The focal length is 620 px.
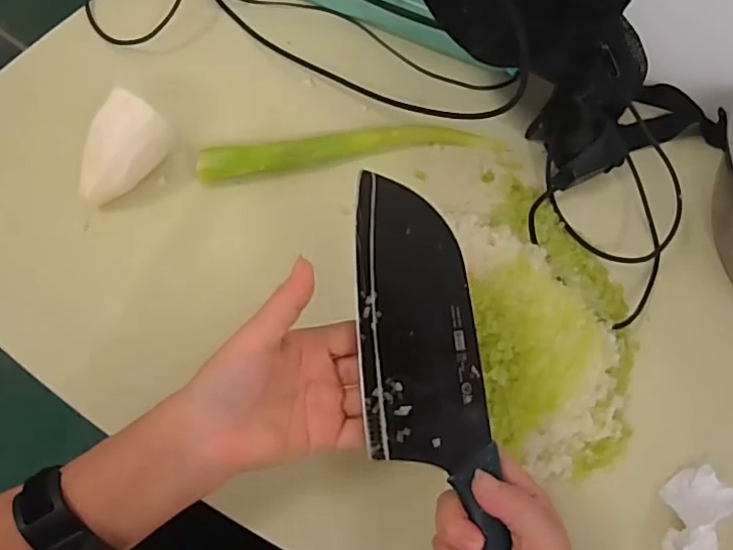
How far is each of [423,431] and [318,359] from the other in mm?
70

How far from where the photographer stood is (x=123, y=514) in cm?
29.0

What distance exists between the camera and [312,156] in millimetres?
494

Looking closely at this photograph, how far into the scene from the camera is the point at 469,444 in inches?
12.61

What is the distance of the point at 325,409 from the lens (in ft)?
1.097

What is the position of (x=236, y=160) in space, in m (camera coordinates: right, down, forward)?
(-0.101, -0.088, 0.470)

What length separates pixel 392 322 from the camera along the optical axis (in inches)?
13.47

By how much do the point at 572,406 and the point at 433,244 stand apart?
162 mm

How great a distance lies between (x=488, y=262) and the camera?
45.4 centimetres

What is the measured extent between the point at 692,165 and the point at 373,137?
0.359m

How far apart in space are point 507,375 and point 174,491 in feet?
0.746

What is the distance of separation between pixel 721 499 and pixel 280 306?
0.371 m

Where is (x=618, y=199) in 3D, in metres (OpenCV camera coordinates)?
(0.241, -0.065, 0.555)

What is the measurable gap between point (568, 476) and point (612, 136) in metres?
0.316

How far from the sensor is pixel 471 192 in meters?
0.520

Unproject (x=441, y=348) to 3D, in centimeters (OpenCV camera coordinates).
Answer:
(4.1, 4.0, 33.7)

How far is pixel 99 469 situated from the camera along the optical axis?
0.298 m

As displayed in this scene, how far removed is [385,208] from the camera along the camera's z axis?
36.6cm
